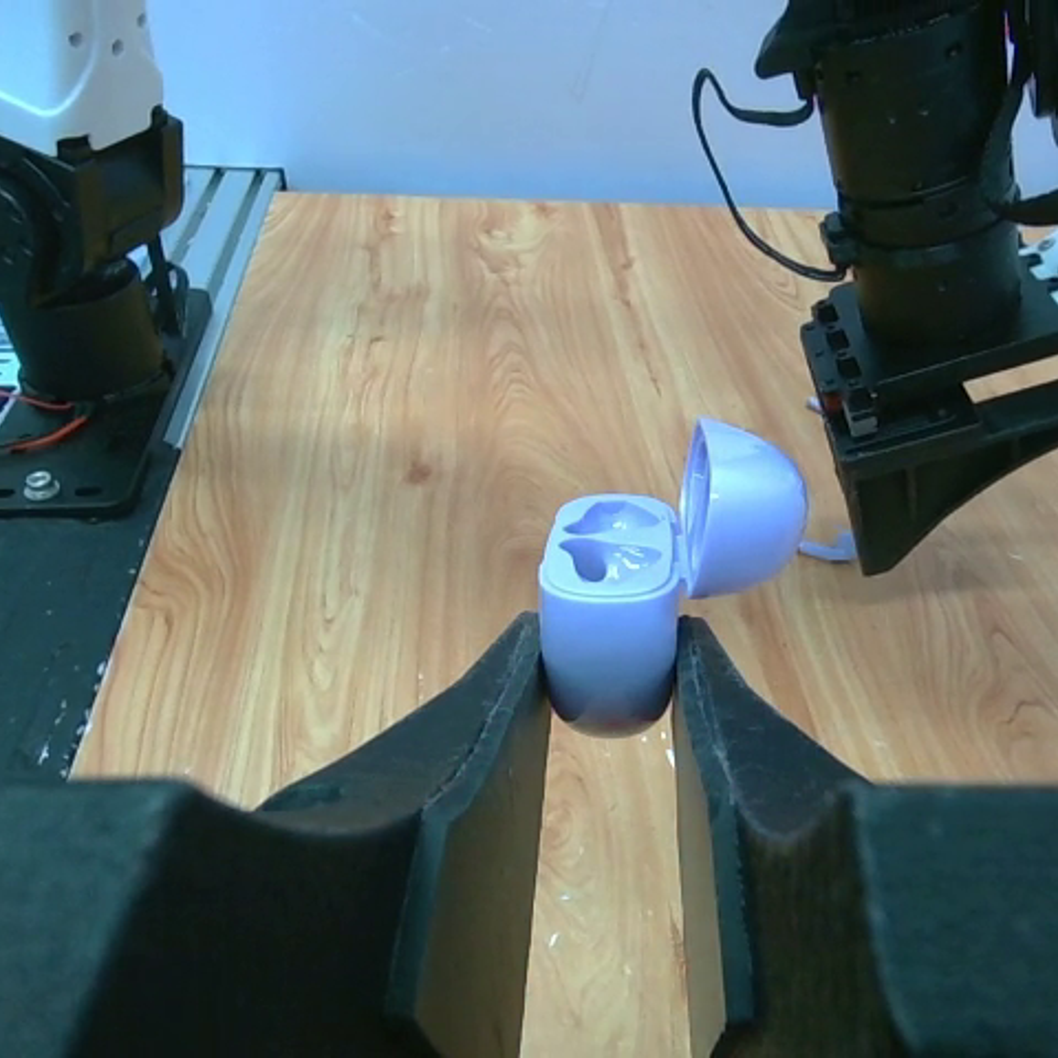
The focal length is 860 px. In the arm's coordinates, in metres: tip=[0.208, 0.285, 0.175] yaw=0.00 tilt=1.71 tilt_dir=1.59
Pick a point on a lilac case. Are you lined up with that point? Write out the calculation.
Lilac case: at (620, 563)
Spot straight below the gripper: (613, 636)
Offset right in the picture ≈ -0.001 m
Offset up in the picture ≈ -0.009 m (measured parallel to the ground, though from here the point appears above the landing spot)
Picture right, in the arm's axes = (cos(yaw), sin(yaw)) = (cos(0.00), sin(0.00)) = (1.000, 0.000)
Picture up, in the arm's axes = (-sin(yaw), cos(yaw)) = (0.000, 1.000)
Move = offset right * picture right + offset up * picture up = -0.001 * (1.000, 0.000) + (-0.009) * (0.000, 1.000) = (-0.001, -0.009) m
New position = tip + move = (0.208, 0.285) + (-0.001, -0.009) = (0.207, 0.276) m
Length of the move = sqrt((-0.001)^2 + (-0.009)^2) = 0.009 m
Lined up (within 0.02 m)? 0.009 < 0.02, so yes
